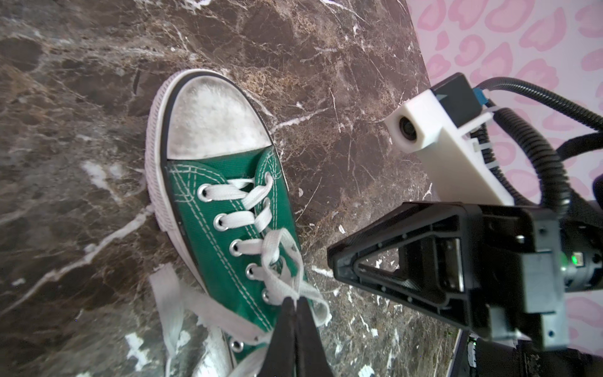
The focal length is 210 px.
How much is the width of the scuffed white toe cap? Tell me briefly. Looks like 5.3 cm.
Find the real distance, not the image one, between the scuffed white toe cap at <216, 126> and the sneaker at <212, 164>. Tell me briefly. Looks like 2.2 cm.
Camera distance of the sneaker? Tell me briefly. 12.3 cm, roughly.
